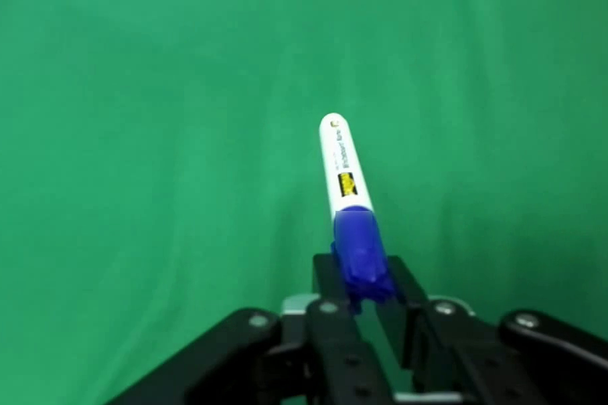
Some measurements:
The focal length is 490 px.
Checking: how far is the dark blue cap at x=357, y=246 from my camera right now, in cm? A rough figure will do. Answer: 16 centimetres
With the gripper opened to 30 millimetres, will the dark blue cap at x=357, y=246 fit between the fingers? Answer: yes
